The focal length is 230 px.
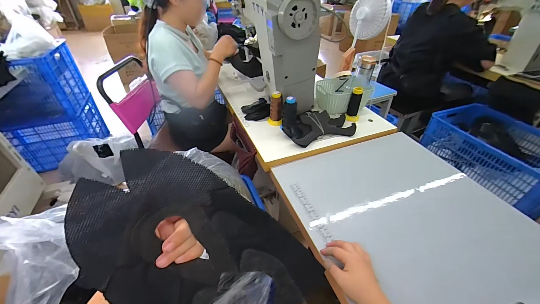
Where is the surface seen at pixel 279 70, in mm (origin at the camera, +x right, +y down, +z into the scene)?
(32, -271, 765)

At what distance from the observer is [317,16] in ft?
2.114

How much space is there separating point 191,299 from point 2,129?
199.1 centimetres

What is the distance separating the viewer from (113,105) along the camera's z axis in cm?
100.5

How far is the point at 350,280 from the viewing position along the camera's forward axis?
1.373ft

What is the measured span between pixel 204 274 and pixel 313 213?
0.343 metres

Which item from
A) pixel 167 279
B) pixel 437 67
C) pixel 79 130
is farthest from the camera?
pixel 79 130

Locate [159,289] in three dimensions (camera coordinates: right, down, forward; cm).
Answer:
(-13.1, 16.4, 27.5)

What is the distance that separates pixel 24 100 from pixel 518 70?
9.313ft

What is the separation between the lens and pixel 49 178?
1.787m

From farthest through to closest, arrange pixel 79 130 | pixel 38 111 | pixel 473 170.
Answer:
pixel 79 130
pixel 38 111
pixel 473 170

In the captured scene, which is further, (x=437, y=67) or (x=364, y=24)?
(x=437, y=67)

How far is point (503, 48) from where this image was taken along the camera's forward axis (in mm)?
1364

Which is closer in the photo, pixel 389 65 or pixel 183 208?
pixel 183 208

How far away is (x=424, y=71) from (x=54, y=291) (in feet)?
5.726

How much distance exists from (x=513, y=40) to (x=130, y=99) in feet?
6.947

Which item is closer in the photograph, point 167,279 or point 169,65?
point 167,279

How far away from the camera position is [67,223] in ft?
0.733

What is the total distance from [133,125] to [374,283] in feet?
3.693

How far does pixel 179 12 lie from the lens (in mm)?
887

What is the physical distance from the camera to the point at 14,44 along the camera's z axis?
1387 millimetres

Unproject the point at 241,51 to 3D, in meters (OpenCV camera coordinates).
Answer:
(-0.148, -0.517, 1.182)

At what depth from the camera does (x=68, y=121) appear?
1.636 metres
